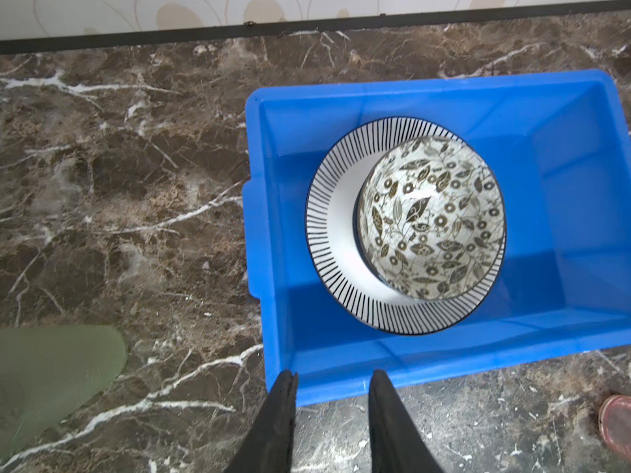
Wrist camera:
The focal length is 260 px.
distance from camera to the point at column 96, row 79 - 33.8 cm.
the point at column 242, row 237 depth (from camera) - 31.4 cm.
the point at column 27, row 164 depth estimate - 32.0 cm.
lens-to-point at column 621, row 45 distance - 36.9 cm.
depth reading for the point at column 307, row 109 - 24.9 cm.
distance from camera to the point at column 221, row 54 - 34.8 cm.
lens-to-point at column 269, row 140 distance - 27.3 cm.
